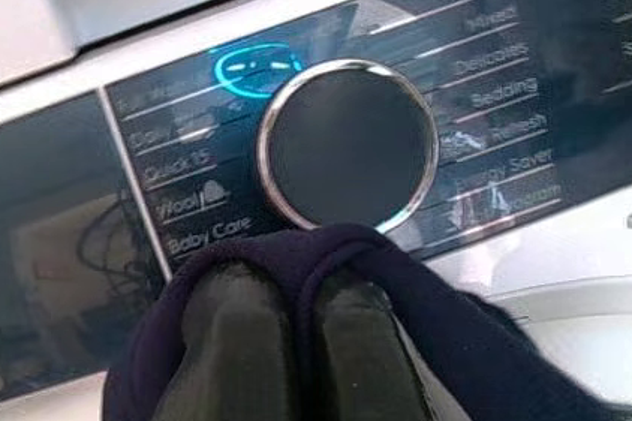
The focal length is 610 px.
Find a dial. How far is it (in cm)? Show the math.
Location: (349, 132)
Endpoints: (258, 139), (437, 149)
Span in pixels = √((437 − 258)² + (149 − 139)²) = 179 px
True span ≈ 5.6 cm
Depth = focal length × true span / span in pixels = 610 × 5.6 / 179 = 19.1 cm
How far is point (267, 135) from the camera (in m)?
0.181
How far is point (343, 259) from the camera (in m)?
0.092
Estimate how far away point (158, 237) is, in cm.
19.4
